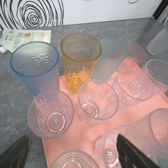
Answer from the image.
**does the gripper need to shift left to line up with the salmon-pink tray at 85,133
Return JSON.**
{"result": false}

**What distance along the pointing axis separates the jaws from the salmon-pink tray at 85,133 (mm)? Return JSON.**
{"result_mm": 101}

